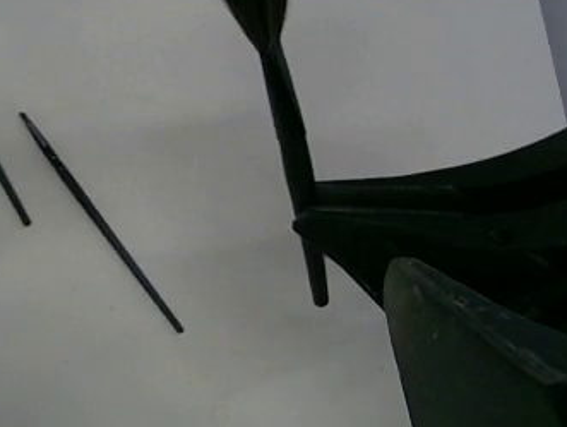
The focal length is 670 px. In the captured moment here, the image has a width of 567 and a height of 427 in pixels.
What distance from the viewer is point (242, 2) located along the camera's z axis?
0.209 metres

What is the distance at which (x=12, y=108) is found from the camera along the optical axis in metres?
0.354

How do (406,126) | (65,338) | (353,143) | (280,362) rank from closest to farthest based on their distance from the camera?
(65,338) < (280,362) < (353,143) < (406,126)

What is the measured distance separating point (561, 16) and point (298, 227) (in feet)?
2.159

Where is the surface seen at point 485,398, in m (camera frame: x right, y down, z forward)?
(0.029, 0.027, 0.101)

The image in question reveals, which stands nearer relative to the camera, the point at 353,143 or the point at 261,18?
the point at 261,18

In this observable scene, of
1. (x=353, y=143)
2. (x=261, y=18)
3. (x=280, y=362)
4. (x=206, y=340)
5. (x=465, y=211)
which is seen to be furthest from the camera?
(x=353, y=143)

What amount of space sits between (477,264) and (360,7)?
0.354 metres

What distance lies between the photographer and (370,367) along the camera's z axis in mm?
510

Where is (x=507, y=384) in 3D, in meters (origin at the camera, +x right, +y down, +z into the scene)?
(0.030, 0.023, 0.094)

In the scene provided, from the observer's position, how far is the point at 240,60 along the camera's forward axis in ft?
1.527

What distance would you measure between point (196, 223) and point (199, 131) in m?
0.061

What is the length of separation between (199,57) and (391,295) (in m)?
0.326

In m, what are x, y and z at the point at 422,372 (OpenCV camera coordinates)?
(0.025, 0.030, 0.129)

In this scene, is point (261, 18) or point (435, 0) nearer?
point (261, 18)

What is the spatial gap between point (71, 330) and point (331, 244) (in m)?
0.169

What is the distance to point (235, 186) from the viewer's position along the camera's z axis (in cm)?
44.9

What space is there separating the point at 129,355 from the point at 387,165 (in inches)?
10.67

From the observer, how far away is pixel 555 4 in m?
0.806

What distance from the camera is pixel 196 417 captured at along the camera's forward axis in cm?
40.7

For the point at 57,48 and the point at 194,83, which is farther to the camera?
the point at 194,83

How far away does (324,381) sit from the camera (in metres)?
0.479

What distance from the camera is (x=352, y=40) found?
1.784 feet
